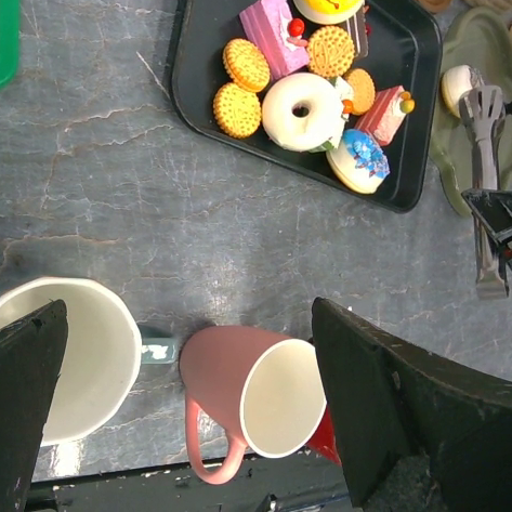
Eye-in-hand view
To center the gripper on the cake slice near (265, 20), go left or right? right
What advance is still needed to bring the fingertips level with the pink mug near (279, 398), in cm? 4.7cm
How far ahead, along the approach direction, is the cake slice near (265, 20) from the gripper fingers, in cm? 30.2cm
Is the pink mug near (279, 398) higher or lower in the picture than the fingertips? lower
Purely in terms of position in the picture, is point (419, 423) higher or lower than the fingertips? lower
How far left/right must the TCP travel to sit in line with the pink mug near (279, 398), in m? 0.070m to the right
